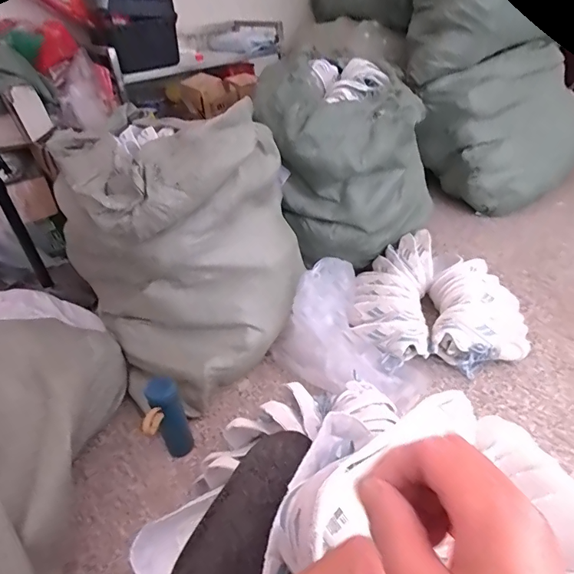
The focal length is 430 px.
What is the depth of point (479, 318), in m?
1.162
